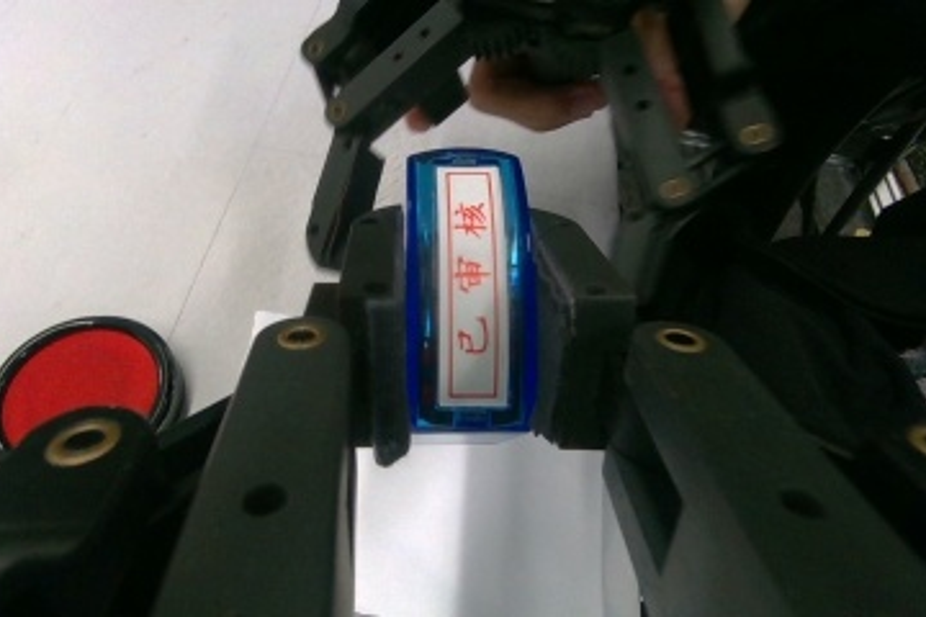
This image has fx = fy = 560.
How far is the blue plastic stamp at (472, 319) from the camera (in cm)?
11.2
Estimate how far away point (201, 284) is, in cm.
25.3
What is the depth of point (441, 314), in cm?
10.3
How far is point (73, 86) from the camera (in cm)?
32.0
